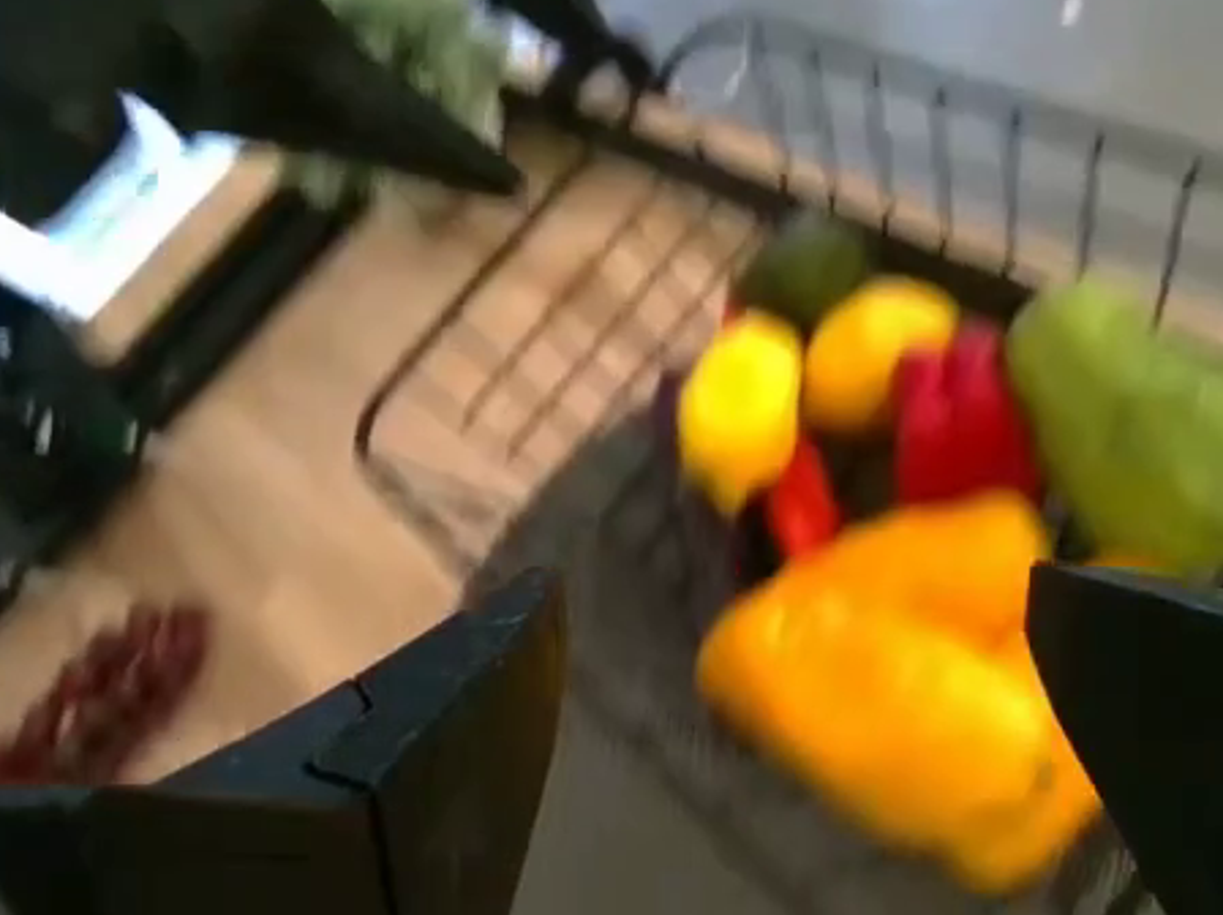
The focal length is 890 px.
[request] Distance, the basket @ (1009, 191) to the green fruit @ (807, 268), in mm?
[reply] Roughly 123 mm.
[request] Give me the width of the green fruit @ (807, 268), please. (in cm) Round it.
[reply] Looks like 5 cm.
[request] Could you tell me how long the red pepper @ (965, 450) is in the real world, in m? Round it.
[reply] Around 0.06 m, longest side.
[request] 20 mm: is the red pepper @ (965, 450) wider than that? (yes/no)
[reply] Yes.
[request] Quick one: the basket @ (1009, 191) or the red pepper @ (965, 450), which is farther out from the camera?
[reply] The more distant is the basket.
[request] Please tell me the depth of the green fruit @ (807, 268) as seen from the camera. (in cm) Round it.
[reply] 36 cm, roughly.
